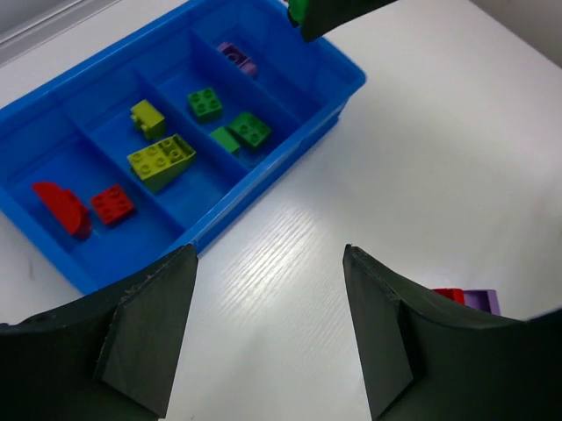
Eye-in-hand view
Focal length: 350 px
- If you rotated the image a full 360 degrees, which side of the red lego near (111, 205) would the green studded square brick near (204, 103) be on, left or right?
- Right.
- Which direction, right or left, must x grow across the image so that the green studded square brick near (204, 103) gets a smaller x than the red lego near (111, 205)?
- Left.
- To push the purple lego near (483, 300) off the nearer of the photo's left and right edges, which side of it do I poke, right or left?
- Left.
